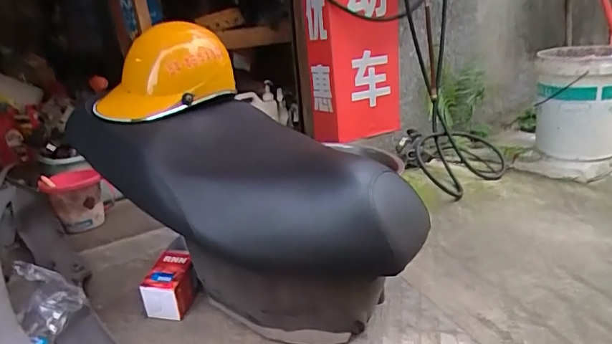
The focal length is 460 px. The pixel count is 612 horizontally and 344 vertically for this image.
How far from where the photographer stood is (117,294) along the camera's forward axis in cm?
93.6

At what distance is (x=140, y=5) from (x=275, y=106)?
530mm

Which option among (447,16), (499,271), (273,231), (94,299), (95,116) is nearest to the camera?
(273,231)

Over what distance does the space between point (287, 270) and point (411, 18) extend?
4.244ft

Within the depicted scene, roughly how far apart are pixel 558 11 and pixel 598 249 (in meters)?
1.495

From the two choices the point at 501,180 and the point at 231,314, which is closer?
the point at 231,314

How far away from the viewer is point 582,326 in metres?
0.885

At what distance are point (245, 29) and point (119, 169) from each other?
85.3 cm

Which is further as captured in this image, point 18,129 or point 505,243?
point 18,129

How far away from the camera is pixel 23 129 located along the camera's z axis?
6.555ft

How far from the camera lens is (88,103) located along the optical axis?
34.15 inches

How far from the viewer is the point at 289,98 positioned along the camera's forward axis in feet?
5.584

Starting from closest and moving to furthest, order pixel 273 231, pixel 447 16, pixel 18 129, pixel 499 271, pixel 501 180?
1. pixel 273 231
2. pixel 499 271
3. pixel 501 180
4. pixel 447 16
5. pixel 18 129

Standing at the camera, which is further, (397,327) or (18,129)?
(18,129)

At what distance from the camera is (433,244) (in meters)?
1.116

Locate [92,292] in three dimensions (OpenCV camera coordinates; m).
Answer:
(-0.434, 0.246, 0.943)

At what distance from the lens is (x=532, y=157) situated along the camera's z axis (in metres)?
1.763

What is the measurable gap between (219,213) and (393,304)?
1.350 feet

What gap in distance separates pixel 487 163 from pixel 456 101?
0.866ft

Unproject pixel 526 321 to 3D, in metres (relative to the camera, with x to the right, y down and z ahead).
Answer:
(0.427, 0.290, 0.898)

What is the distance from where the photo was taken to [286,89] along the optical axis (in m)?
1.667

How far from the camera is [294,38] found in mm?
1680

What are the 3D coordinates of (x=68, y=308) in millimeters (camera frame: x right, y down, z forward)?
(-404, 232, 788)
